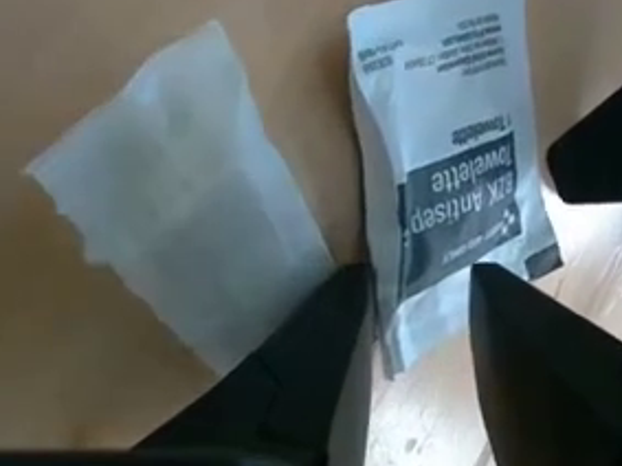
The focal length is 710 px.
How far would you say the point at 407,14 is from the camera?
0.316 ft

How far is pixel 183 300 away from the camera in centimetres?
8.6

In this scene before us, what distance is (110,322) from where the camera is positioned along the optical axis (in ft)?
0.264

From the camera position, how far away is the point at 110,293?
80 millimetres

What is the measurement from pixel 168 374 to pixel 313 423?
29 mm

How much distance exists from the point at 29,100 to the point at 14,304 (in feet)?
0.066

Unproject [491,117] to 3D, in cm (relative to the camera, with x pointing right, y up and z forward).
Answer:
(2.9, 1.8, 11.1)

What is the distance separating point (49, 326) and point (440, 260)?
0.058 metres

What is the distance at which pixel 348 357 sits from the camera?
7.7 centimetres

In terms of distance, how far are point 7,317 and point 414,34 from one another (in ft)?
0.202

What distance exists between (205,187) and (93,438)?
0.099 ft

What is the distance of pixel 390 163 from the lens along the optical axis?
0.326 feet

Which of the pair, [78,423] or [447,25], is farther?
[447,25]

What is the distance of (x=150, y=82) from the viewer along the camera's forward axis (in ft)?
0.253

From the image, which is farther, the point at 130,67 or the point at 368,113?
the point at 368,113

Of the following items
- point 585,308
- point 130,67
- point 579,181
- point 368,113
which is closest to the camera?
point 130,67

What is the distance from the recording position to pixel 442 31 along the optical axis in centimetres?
10.1

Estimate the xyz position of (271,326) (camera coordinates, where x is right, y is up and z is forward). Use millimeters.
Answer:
(-5, -12, 94)

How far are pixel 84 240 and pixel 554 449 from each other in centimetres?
5.3

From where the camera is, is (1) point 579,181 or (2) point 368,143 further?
(1) point 579,181

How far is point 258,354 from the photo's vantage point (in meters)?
0.076

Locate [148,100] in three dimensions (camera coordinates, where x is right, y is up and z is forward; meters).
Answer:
(-0.017, 0.014, 0.078)

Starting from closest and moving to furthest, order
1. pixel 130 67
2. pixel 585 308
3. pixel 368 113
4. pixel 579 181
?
pixel 130 67 < pixel 368 113 < pixel 579 181 < pixel 585 308
